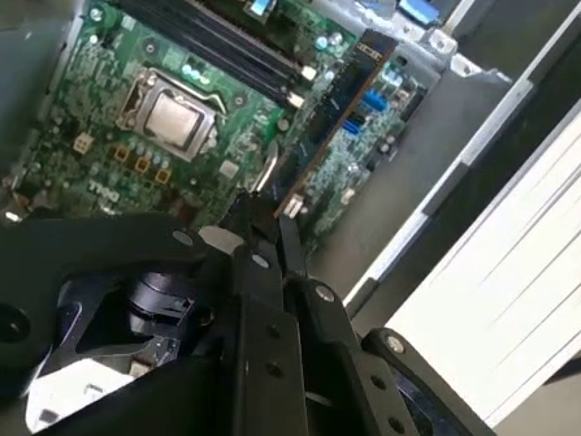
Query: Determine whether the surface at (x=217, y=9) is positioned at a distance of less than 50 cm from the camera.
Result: Yep.
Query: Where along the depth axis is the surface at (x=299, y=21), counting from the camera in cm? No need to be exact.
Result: 38 cm.
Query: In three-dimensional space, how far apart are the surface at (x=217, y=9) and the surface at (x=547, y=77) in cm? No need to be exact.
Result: 22 cm.
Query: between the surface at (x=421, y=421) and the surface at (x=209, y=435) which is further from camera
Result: The surface at (x=421, y=421).
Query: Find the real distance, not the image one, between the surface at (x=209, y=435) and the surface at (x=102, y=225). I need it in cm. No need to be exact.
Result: 5 cm.
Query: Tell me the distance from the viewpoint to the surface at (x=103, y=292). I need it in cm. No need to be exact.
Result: 9 cm.
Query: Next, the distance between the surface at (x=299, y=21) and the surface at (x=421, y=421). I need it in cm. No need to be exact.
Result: 33 cm.
